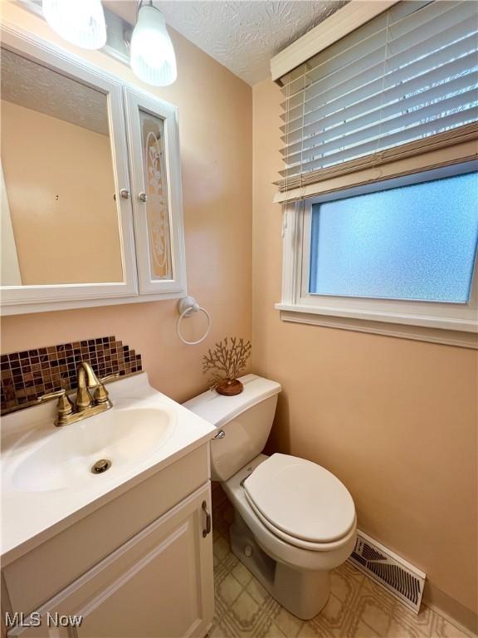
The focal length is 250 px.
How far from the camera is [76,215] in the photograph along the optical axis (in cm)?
78

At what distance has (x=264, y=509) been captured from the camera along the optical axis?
929 mm

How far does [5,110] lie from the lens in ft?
2.16

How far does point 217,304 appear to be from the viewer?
1.28m

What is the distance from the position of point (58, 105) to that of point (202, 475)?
116 centimetres

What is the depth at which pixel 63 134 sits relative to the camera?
29.2 inches

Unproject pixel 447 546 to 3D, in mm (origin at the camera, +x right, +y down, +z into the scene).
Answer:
(782, 851, 952)

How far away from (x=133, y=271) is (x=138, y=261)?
1.6 inches

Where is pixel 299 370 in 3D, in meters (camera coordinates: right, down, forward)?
(0.31, 0.26, 1.29)

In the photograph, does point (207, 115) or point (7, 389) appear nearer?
point (7, 389)

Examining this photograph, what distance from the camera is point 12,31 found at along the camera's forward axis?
0.62 meters

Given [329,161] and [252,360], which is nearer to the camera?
[329,161]

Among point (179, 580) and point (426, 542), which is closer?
point (179, 580)

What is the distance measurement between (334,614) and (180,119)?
2.07 metres

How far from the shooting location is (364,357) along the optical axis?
1.06 meters

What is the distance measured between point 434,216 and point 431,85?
403 millimetres

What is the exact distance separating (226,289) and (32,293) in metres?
0.80

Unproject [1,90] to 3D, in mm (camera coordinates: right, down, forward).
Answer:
(-612, -587, 654)

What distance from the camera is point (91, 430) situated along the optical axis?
800 mm

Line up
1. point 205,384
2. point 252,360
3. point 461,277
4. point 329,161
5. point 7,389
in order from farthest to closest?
point 252,360 → point 205,384 → point 329,161 → point 461,277 → point 7,389

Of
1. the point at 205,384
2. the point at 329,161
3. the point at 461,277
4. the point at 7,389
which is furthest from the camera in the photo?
the point at 205,384

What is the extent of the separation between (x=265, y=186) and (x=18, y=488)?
4.74 feet

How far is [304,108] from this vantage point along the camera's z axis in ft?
3.56
